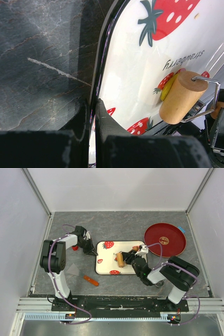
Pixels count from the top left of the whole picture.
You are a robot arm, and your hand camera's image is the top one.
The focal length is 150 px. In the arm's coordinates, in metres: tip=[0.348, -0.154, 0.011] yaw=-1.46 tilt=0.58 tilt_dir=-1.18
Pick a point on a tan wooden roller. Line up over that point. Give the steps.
Tan wooden roller: pixel (181, 97)
Spot straight below the gripper: (89, 98)
Offset right in the image ≈ 0.136 m
Offset up in the image ≈ -0.050 m
Image right, in the arm's axes = (cos(yaw), sin(yaw)) = (cos(-1.46), sin(-1.46)) = (0.111, -0.994)
Image up, in the arm's axes = (-sin(yaw), cos(yaw)) = (0.994, 0.111)
Move = offset right · image right + offset up · image up = 0.136 · (0.111, -0.994) + (-0.050) · (0.994, 0.111) = (-0.035, -0.141) m
Goal = tip + move = (0.348, -0.154) + (-0.035, -0.141) = (0.313, -0.295) m
Distance to move = √((-0.035)² + (-0.141)²) = 0.145 m
Lined up before the move (within 0.02 m)? 0.145 ≥ 0.02, so no
